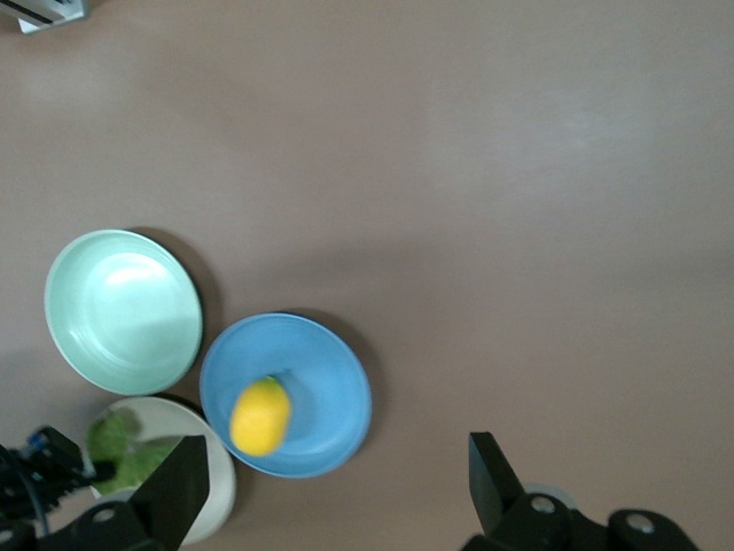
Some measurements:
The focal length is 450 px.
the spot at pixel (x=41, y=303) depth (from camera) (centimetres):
55.3
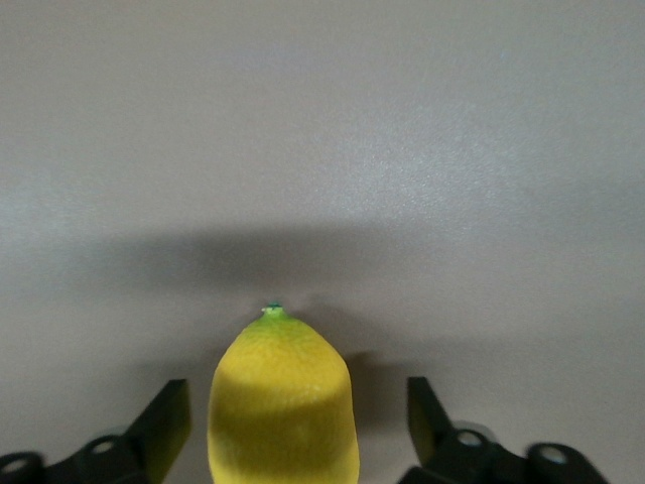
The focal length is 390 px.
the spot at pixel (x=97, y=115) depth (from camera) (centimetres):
17.6
